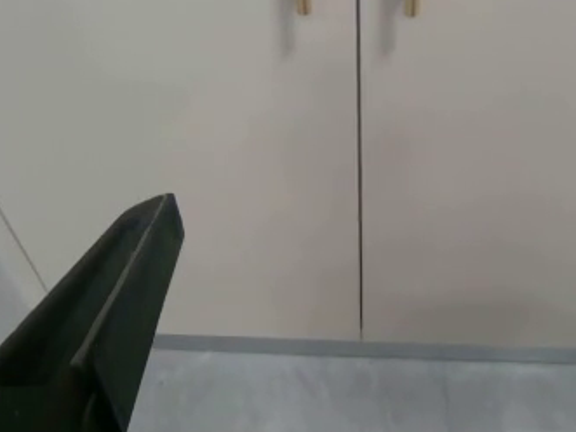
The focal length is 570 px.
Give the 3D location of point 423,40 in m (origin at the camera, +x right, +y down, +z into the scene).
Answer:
(0.105, -0.135, 0.435)

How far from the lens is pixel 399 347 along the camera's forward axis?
0.789 metres

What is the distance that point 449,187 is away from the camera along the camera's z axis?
52.7 cm

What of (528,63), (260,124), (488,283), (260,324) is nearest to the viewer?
(528,63)

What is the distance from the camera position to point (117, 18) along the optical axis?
464mm

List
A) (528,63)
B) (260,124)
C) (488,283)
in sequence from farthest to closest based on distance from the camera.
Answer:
(488,283) > (260,124) > (528,63)

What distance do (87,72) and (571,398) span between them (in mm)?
700

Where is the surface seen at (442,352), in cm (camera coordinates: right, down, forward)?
(22.0, 19.5, 78.2)

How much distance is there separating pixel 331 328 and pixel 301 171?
9.58 inches

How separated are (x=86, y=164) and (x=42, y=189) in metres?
0.064

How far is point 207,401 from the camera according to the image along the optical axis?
0.781 m

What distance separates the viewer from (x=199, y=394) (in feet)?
2.586

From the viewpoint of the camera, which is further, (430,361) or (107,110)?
(430,361)

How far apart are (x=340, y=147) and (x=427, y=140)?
7.8 centimetres

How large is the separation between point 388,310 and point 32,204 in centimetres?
40.4

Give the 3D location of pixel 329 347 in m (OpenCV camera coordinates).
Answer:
(0.060, 0.189, 0.806)

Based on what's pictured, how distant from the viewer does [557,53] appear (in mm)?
424

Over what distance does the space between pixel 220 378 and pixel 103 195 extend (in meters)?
0.336

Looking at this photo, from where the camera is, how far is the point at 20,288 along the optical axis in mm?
705

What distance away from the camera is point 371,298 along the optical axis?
2.132ft

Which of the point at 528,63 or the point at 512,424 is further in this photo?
the point at 512,424

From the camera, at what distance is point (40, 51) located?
49.6 centimetres
